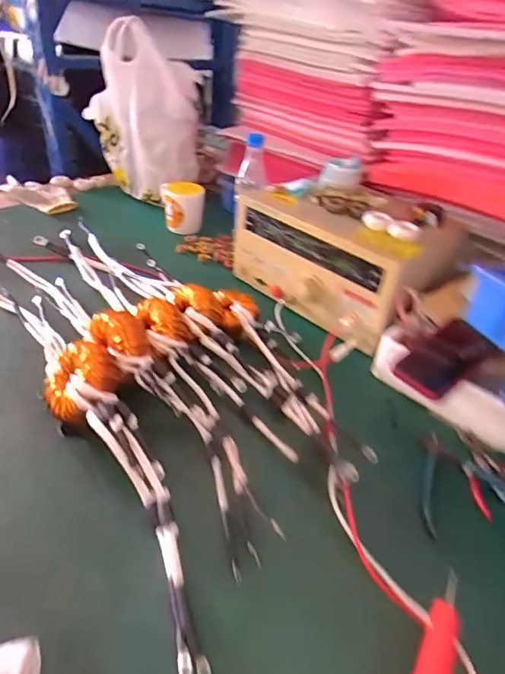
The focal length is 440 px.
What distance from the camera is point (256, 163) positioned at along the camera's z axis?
0.83 metres

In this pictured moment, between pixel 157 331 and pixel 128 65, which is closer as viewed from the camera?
pixel 157 331

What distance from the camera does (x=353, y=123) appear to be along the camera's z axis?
3.039 ft

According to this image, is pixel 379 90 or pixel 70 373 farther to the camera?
pixel 379 90

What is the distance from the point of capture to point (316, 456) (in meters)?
0.53

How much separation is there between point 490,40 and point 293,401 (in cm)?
59.1

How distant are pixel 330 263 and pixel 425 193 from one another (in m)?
0.27

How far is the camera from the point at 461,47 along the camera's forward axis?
0.67 meters

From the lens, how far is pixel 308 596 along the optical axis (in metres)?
0.43

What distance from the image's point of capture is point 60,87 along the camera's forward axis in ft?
3.48

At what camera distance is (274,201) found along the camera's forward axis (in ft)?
2.60

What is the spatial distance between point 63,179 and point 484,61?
0.96 m

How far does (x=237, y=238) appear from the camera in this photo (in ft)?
2.69

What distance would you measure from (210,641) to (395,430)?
1.127 feet

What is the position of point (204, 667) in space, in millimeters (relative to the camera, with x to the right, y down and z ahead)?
(-39, 269, 361)

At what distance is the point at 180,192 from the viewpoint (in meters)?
0.96

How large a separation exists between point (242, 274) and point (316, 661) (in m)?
0.61

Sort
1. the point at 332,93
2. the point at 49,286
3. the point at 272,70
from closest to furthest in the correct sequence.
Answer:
the point at 49,286
the point at 332,93
the point at 272,70

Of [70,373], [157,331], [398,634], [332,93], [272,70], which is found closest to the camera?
[398,634]

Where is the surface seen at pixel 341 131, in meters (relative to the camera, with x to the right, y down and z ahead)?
(0.193, -0.442, 0.957)

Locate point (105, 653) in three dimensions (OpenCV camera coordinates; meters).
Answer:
(-0.125, 0.268, 0.375)

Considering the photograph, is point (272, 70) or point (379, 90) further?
point (272, 70)

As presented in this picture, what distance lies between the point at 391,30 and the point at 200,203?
479 millimetres
